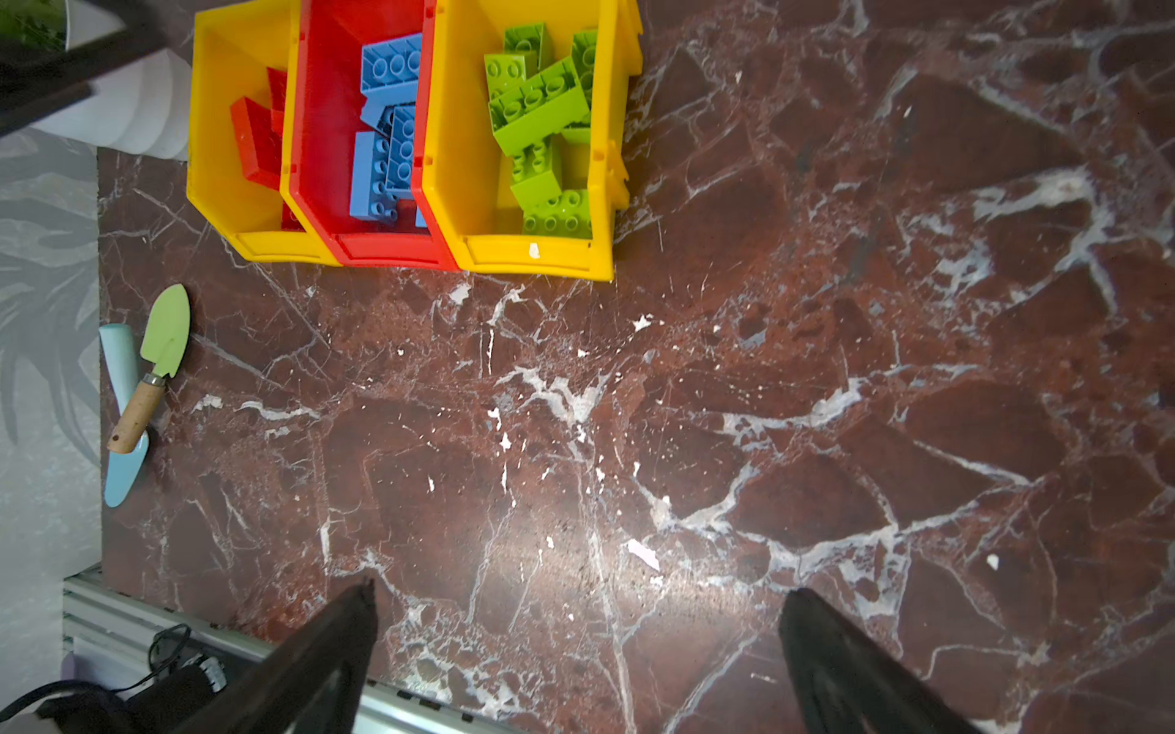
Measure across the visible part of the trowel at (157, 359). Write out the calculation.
Real size ≈ 18.8 cm
Edges: (127, 453), (182, 286)
Size in the image = √((182 - 127)² + (453 - 286)²) = 176 px
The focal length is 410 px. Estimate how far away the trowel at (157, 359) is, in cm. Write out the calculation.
Distance = focal length · real size / size in the image = 410 · 18.8 / 176 = 43.8 cm
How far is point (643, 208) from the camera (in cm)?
30.1
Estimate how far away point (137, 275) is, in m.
0.505
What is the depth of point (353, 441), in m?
0.392
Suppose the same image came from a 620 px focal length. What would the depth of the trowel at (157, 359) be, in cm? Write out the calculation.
Distance = focal length · real size / size in the image = 620 · 18.8 / 176 = 66.2 cm
